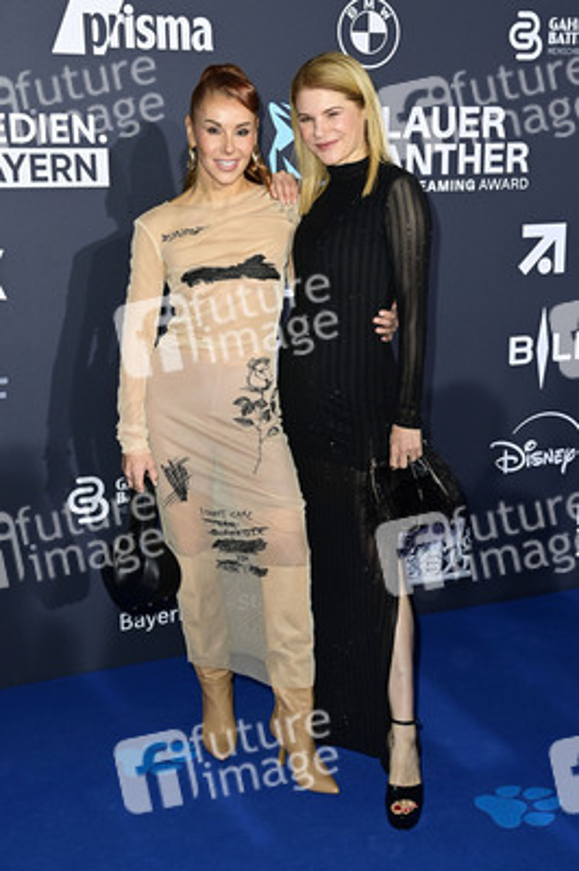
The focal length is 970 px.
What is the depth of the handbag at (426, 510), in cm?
227.5
